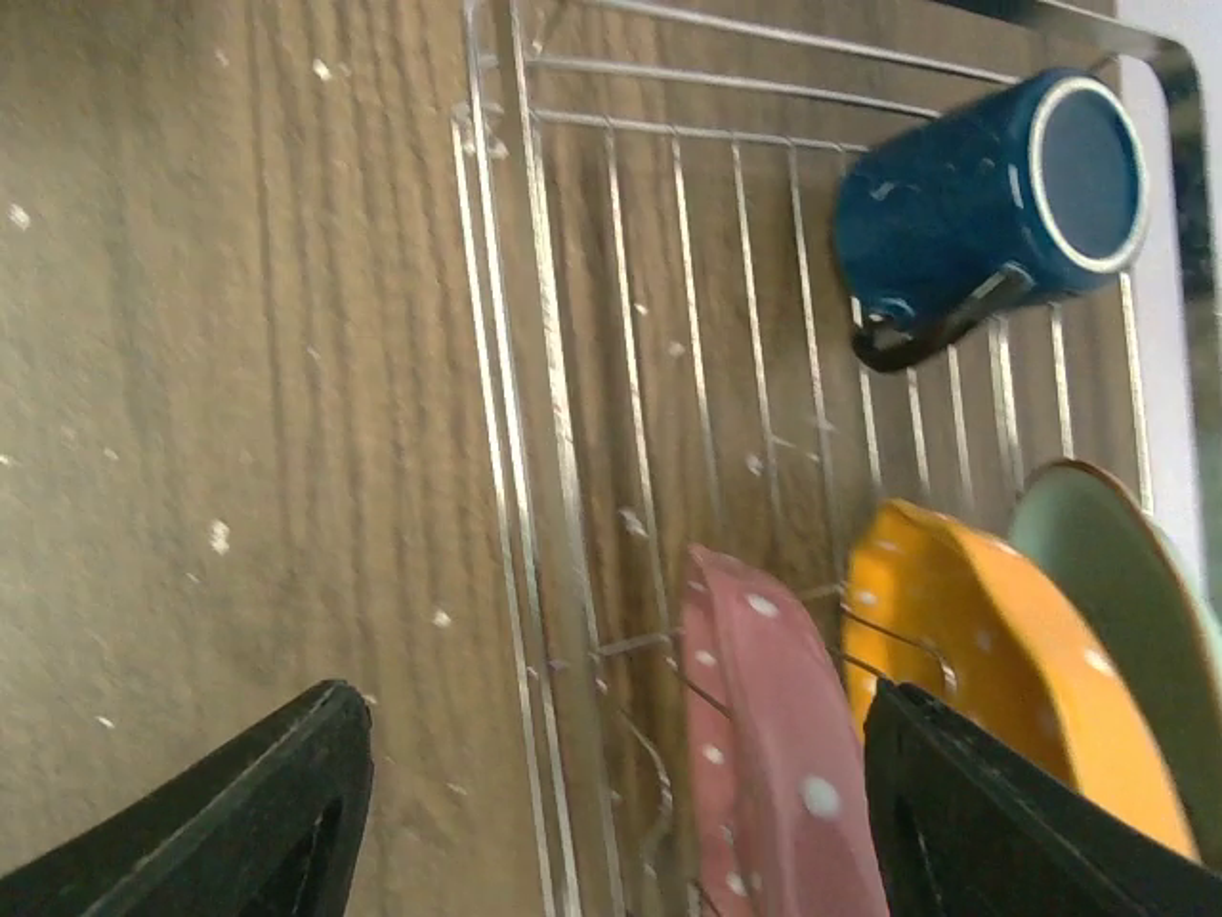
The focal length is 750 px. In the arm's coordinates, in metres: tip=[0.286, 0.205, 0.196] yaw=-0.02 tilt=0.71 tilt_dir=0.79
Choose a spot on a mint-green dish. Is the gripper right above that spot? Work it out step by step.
Mint-green dish: at (1127, 595)
Spot straight below the gripper: (348, 584)
Error right in the image ≈ 0.228 m
Error up in the image ≈ -0.002 m
Image right, in the arm's axes = (cos(yaw), sin(yaw)) = (cos(-0.02), sin(-0.02)) = (1.000, -0.020)
Image up, in the arm's axes = (-sin(yaw), cos(yaw)) = (0.020, 1.000)
Move = error right × image right + error up × image up = 0.228 × (1.000, -0.020) + (-0.002) × (0.020, 1.000) = (0.228, -0.007) m
Goal = tip + move = (0.286, 0.205) + (0.228, -0.007) = (0.514, 0.198) m
Distance to move = √(0.228² + (-0.007)²) = 0.228 m
Lined up (within 0.02 m)? 0.228 ≥ 0.02, so no
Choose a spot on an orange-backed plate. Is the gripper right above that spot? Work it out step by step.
Orange-backed plate: at (955, 660)
Spot straight below the gripper: (348, 584)
Error right in the image ≈ 0.182 m
Error up in the image ≈ -0.025 m
Image right, in the arm's axes = (cos(yaw), sin(yaw)) = (cos(-0.02), sin(-0.02)) = (1.000, -0.020)
Image up, in the arm's axes = (-sin(yaw), cos(yaw)) = (0.020, 1.000)
Move = error right × image right + error up × image up = 0.182 × (1.000, -0.020) + (-0.025) × (0.020, 1.000) = (0.181, -0.029) m
Goal = tip + move = (0.286, 0.205) + (0.181, -0.029) = (0.467, 0.176) m
Distance to move = √(0.181² + (-0.029)²) = 0.183 m
Lined up (within 0.02 m)? 0.183 ≥ 0.02, so no
